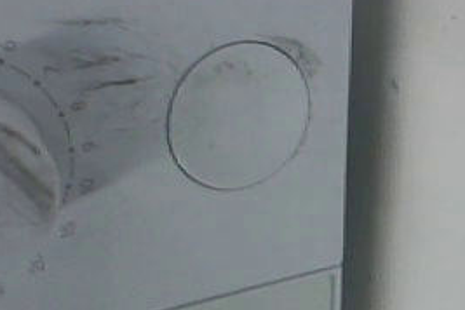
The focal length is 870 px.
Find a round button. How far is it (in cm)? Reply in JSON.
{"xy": [241, 101], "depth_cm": 19.4}
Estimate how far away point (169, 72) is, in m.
0.184
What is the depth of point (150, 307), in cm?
20.7
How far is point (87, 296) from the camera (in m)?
0.199
